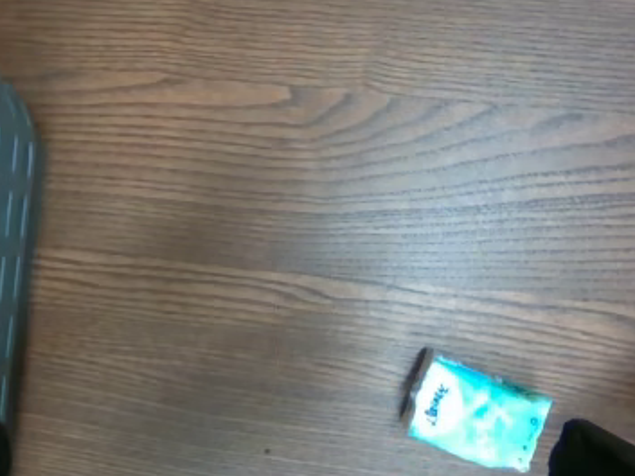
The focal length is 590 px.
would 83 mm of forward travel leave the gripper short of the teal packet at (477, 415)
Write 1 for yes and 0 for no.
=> 1
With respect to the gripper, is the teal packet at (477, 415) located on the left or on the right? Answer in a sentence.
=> Horizontally, the teal packet at (477, 415) is offset from the gripper to the right.
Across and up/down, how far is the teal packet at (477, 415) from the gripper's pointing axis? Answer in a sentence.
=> To center the teal packet at (477, 415) on the tool axis, the gripper moves 119 mm right and 173 mm down.
